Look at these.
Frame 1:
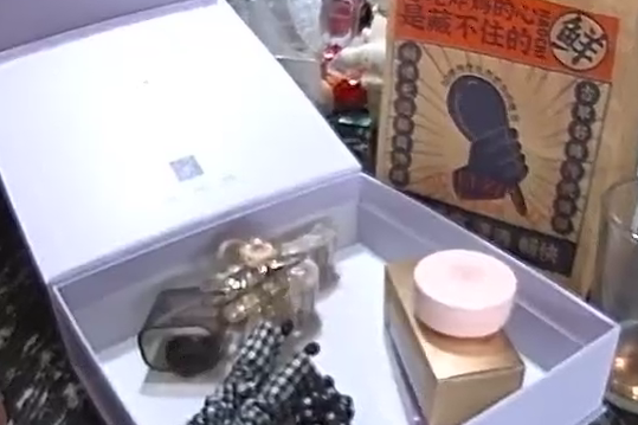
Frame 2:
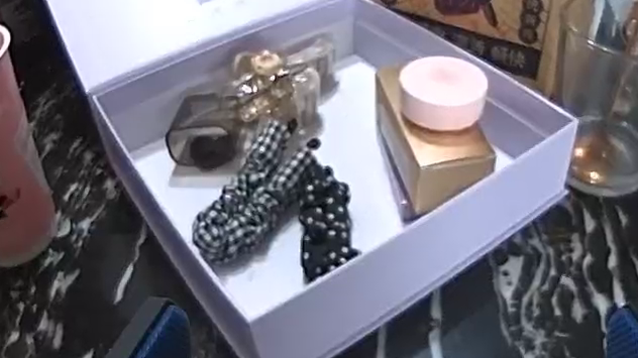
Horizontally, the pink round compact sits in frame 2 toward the right.
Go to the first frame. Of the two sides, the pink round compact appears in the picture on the right.
